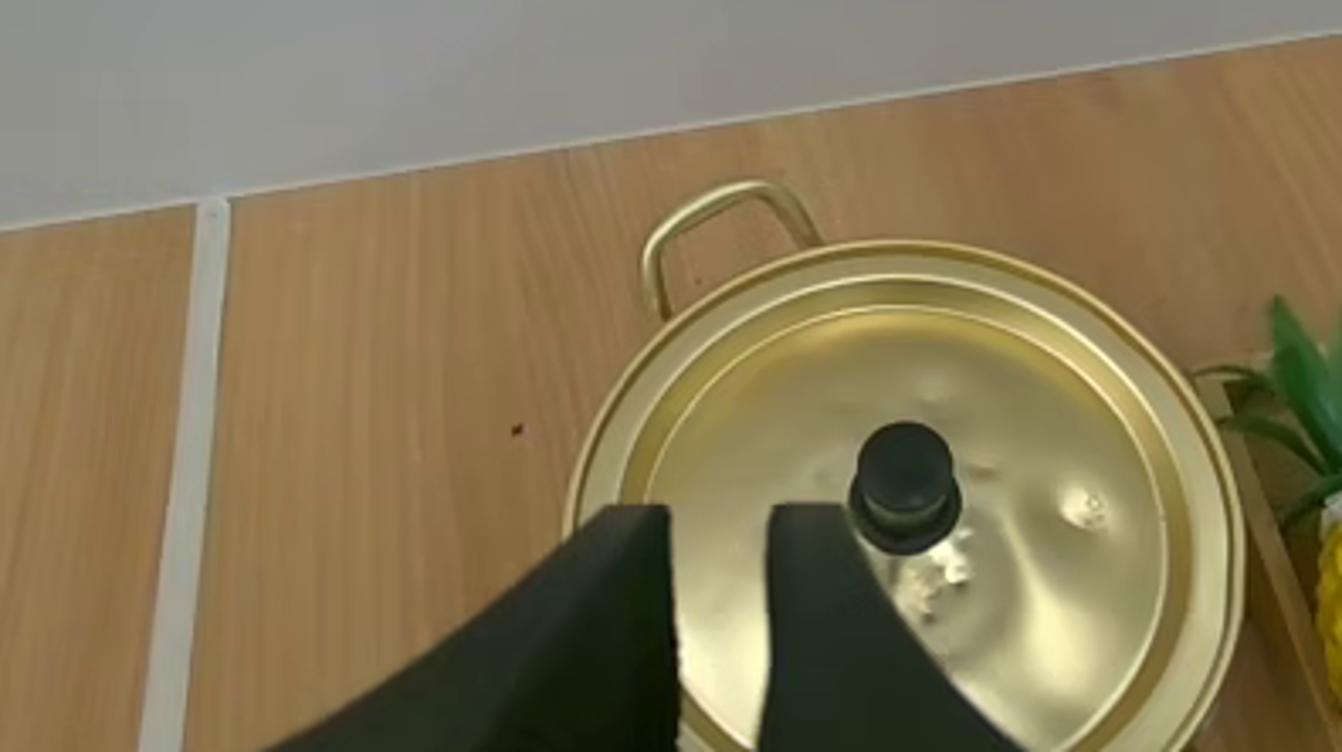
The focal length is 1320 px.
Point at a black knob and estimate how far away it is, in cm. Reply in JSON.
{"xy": [903, 496], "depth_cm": 30.8}
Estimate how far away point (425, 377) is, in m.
0.442
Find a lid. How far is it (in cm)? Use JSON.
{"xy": [1025, 469], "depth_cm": 34.1}
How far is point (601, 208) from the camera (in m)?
0.483
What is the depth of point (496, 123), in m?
0.482
